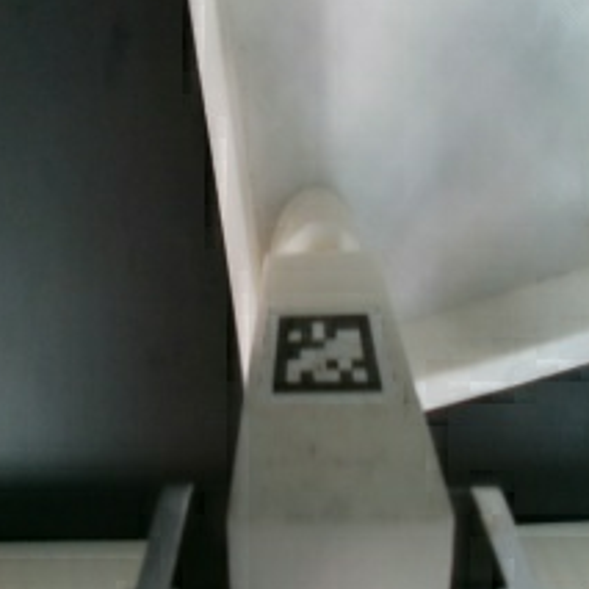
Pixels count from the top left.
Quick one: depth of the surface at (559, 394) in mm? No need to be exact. Around 176 mm
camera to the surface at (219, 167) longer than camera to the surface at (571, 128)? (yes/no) No
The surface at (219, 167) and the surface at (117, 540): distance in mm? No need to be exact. Around 113 mm
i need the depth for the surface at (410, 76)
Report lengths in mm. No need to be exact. Around 148 mm
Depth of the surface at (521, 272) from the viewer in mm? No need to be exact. Around 164 mm
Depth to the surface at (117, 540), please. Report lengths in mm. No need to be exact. Around 186 mm
